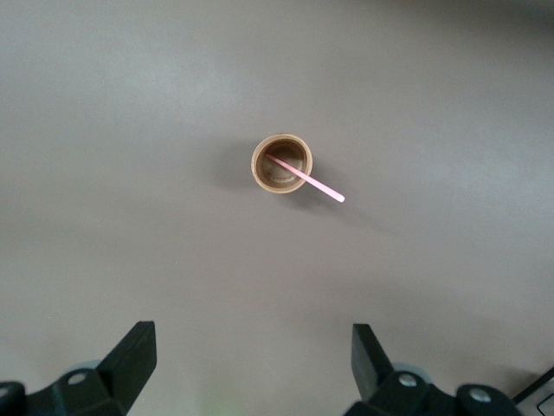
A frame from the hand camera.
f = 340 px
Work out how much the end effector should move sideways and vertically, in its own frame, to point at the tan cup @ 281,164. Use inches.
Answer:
0.7 inches right / 3.4 inches up
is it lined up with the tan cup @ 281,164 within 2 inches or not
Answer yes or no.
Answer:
No
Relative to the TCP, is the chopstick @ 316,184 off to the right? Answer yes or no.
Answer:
Yes
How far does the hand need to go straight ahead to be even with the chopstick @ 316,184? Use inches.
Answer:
13.0 inches
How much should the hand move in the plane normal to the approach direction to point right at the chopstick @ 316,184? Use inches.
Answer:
2.7 inches right / 2.3 inches up
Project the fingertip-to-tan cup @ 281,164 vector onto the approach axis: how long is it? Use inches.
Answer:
14.6 inches
